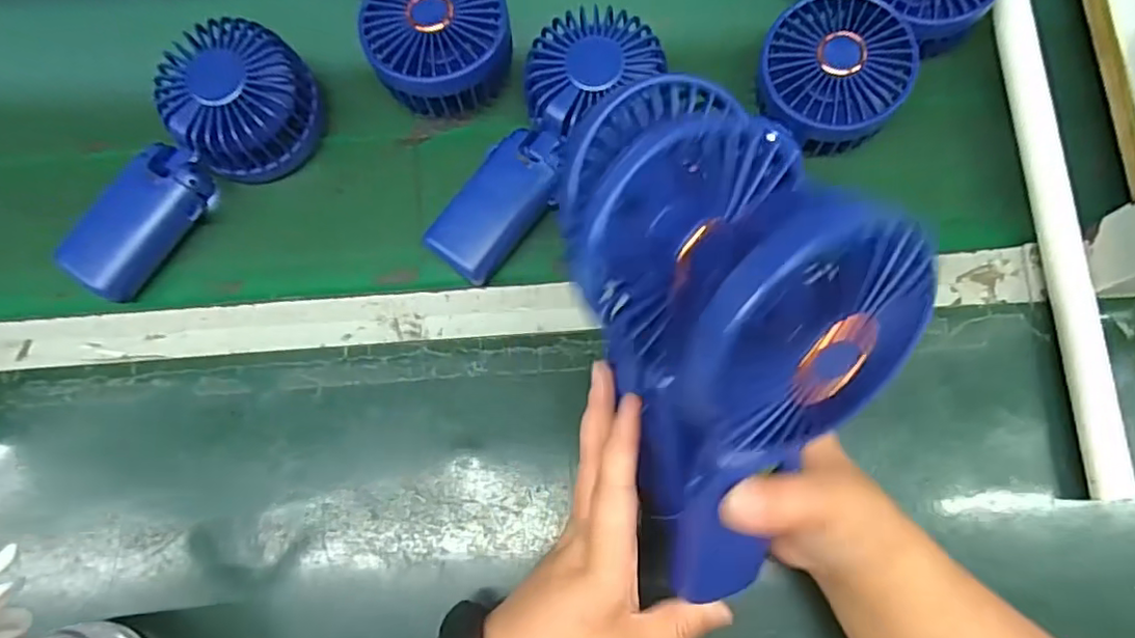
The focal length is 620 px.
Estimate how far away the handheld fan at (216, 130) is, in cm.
37.9
